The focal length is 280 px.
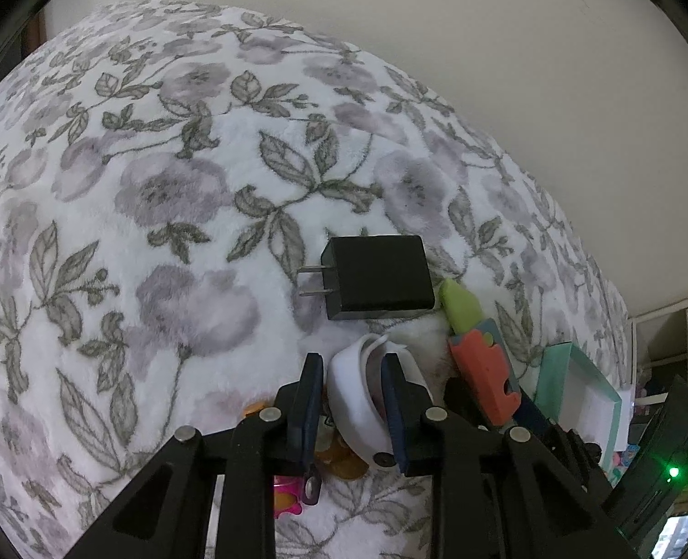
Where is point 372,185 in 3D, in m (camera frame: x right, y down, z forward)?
(0.019, -0.065, 0.188)

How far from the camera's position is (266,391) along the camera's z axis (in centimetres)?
12.5

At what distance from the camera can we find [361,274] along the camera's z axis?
134mm

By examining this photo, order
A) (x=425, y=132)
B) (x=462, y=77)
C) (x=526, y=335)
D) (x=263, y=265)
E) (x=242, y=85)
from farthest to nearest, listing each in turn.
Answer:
(x=462, y=77) > (x=425, y=132) > (x=526, y=335) > (x=242, y=85) > (x=263, y=265)

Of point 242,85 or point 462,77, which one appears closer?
point 242,85

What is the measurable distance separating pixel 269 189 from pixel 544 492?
0.185 metres

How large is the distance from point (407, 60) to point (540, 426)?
39.9 centimetres

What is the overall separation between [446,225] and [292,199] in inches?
4.55

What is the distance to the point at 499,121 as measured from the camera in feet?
0.921

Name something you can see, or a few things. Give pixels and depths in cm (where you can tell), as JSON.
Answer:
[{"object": "floral fleece blanket", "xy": [168, 205], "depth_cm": 13.5}, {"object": "teal-rimmed box", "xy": [552, 370], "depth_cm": 18.4}, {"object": "white plastic ring", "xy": [351, 401]}, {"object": "black plug charger", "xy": [378, 278], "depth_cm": 13.6}]

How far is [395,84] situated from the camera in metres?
0.250

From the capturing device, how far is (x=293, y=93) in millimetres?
195

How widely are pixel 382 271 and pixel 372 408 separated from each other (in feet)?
0.218

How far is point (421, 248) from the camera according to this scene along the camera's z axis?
14.8 cm

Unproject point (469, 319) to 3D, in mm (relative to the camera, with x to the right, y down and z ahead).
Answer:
(82, 25, 169)

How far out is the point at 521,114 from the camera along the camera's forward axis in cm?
25.8

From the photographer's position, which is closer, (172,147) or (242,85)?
(172,147)

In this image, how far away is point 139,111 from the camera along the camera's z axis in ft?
0.468
